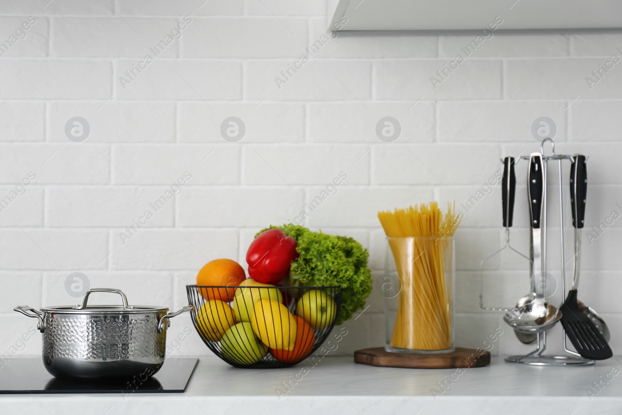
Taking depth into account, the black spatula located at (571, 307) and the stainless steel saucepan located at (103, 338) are 0.85 m apart.
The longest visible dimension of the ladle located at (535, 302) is 0.34 m.
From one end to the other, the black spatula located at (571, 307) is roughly 0.38 m.
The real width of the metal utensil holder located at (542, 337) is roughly 0.16 m.
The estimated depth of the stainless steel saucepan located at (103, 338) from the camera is 1.33 m.
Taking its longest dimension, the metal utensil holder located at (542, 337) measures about 0.41 m.
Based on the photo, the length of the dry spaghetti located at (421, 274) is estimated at 0.25 m.
